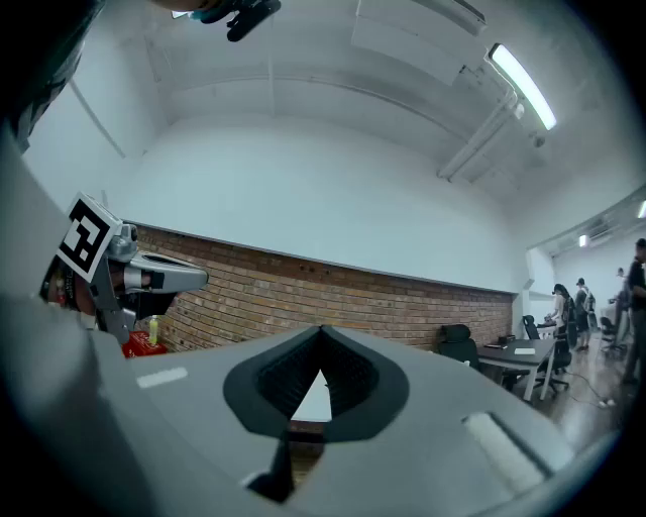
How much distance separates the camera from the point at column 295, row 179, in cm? 117.2 cm
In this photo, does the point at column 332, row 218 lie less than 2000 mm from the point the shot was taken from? Yes
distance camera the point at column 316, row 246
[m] 1.033 m
